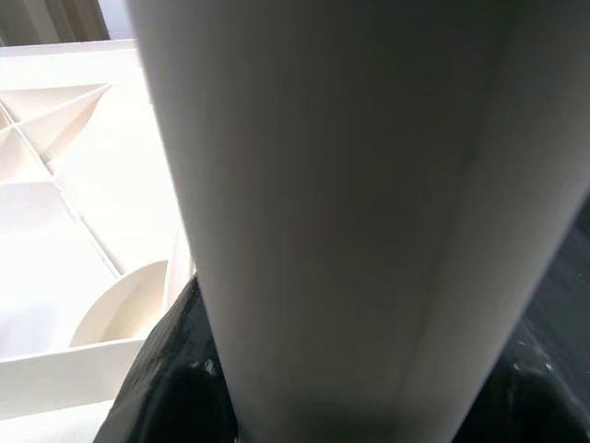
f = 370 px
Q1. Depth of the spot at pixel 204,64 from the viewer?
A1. 43 millimetres

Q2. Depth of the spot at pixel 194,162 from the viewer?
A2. 50 millimetres

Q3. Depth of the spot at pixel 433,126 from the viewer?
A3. 41 millimetres

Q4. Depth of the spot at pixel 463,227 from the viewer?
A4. 47 millimetres

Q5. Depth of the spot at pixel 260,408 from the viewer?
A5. 62 millimetres

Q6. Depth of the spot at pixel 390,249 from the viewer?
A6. 49 millimetres

